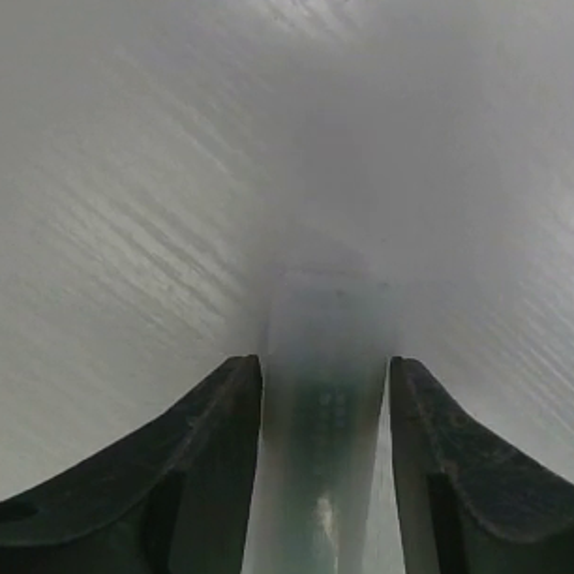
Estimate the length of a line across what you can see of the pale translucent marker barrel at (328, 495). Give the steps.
Physical span ~ 2.3 cm
Opposite edges: (261, 489), (369, 499)
Apparent span = sqrt((369 - 261)**2 + (499 - 489)**2) = 108 px
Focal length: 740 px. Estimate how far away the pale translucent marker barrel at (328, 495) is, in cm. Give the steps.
Distance from the camera = focal length * physical span / apparent span = 740 * 2.3 / 108 = 15.8 cm
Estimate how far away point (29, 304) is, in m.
0.15
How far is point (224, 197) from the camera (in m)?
0.15
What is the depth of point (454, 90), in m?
0.14
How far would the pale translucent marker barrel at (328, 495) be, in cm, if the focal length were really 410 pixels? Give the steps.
Distance from the camera = focal length * physical span / apparent span = 410 * 2.3 / 108 = 8.7 cm
